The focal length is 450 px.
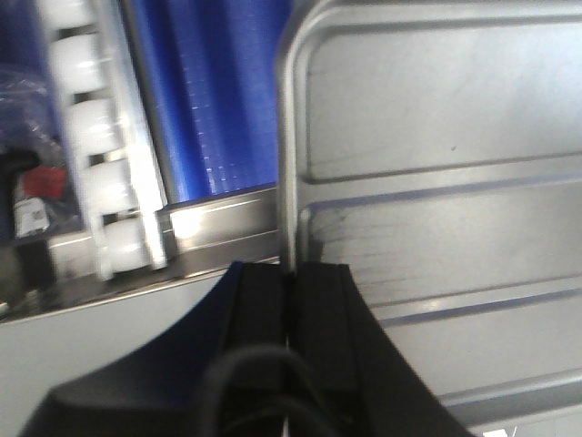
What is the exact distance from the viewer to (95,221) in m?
0.27

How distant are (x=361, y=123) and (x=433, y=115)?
21 mm

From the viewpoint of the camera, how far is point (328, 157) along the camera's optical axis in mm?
122

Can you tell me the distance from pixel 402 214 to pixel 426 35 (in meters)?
0.05

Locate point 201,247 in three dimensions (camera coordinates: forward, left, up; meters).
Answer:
(0.285, 0.051, -0.031)

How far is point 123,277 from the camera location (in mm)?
269

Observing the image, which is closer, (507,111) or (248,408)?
(248,408)

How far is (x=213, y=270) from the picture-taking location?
260mm

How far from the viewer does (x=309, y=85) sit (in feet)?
0.37

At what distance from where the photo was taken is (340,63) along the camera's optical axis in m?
0.11

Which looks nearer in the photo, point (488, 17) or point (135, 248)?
point (488, 17)

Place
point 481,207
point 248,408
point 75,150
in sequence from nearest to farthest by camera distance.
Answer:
point 248,408 < point 481,207 < point 75,150

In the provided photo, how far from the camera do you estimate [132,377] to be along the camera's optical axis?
0.212 ft

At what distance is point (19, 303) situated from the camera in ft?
0.87

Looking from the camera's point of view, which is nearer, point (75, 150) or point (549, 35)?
point (549, 35)

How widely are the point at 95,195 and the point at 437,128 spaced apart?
205mm

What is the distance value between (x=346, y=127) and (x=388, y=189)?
0.02 metres

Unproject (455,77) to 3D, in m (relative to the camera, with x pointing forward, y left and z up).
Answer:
(0.121, -0.047, 0.032)

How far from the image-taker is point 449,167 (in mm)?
131

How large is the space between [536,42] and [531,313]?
3.60 inches

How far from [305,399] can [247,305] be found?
26mm

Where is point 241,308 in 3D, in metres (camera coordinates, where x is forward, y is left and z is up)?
(0.092, 0.008, -0.023)

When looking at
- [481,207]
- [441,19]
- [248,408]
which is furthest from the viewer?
[481,207]
